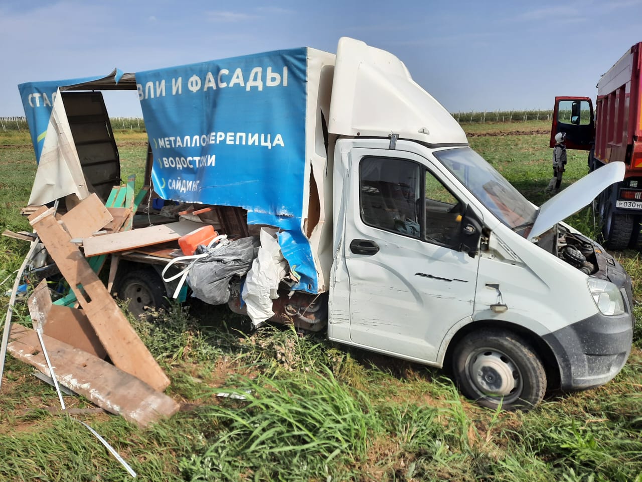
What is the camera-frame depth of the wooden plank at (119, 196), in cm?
588.7
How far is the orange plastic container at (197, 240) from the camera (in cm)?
439.8
